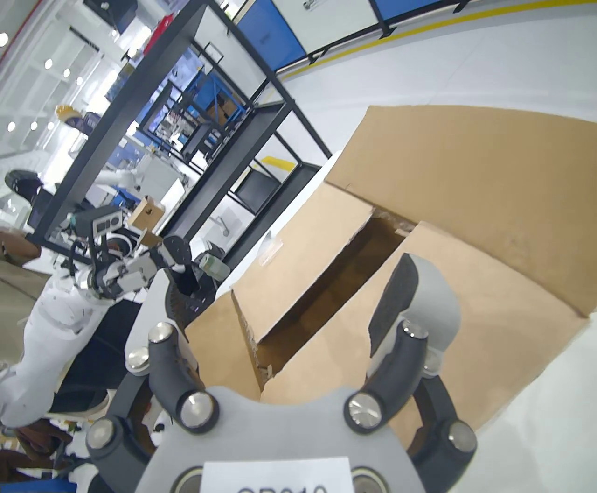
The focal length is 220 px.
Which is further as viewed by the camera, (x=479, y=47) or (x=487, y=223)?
(x=479, y=47)

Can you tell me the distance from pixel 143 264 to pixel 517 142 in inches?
19.47

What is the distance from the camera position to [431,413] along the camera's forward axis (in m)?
0.070

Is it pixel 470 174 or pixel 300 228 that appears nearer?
pixel 470 174

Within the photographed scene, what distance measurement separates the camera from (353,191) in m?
0.284

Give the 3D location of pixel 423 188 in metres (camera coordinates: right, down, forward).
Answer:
(0.127, -0.057, 0.214)

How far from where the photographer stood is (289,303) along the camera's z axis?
0.277 metres

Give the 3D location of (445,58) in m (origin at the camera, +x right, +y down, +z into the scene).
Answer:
(1.075, -1.335, 1.445)

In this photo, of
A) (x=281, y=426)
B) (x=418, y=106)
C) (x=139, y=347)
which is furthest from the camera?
(x=418, y=106)

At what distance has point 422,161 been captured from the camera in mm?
224

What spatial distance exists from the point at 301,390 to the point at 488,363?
0.145m

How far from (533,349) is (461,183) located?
13.3 cm

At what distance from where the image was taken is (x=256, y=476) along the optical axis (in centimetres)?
4.6

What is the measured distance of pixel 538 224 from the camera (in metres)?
0.140

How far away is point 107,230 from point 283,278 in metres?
0.296

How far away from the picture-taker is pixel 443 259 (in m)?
0.179

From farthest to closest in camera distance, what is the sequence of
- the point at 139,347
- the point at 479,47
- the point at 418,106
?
the point at 479,47 → the point at 418,106 → the point at 139,347

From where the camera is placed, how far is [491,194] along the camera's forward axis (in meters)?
0.168

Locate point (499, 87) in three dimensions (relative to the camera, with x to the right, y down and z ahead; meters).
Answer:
(1.105, -0.859, 1.075)

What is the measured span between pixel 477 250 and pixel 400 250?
2.26 inches

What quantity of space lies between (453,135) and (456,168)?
4.1 cm

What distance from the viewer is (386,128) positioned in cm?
28.1
